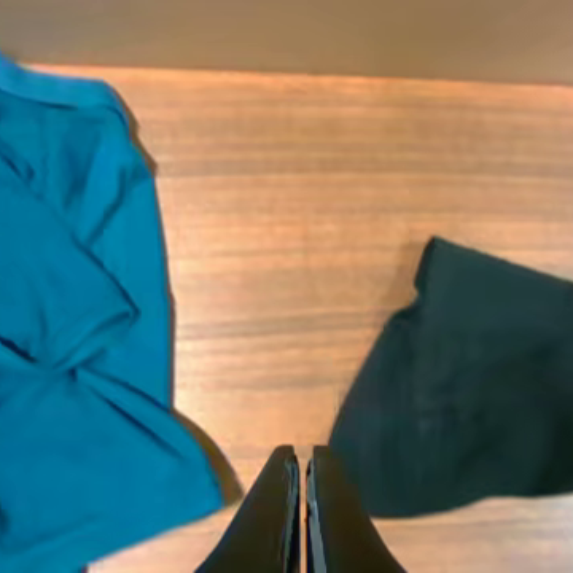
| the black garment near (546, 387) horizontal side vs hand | right |
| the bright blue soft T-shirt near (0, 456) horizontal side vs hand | left |
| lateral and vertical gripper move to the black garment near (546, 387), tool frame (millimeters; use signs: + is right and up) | (189, -178) |
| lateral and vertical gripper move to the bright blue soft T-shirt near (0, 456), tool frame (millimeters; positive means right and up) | (-217, -194) |
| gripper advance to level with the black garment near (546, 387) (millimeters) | 260 |
